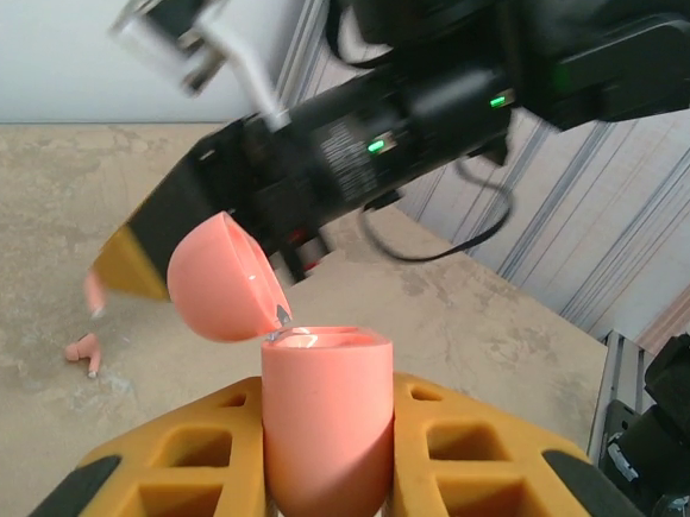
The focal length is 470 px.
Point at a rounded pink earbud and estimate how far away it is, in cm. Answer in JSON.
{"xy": [85, 347], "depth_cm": 32.4}
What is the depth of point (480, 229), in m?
0.800
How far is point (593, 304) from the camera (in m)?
0.718
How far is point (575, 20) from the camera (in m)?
0.187
